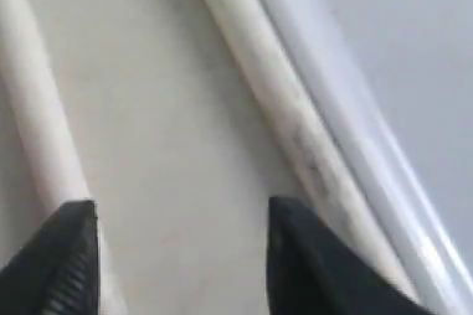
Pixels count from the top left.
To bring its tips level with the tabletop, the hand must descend 2.4 inches.
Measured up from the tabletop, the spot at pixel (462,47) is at 0.0 inches.
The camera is 7.2 inches above the tabletop.
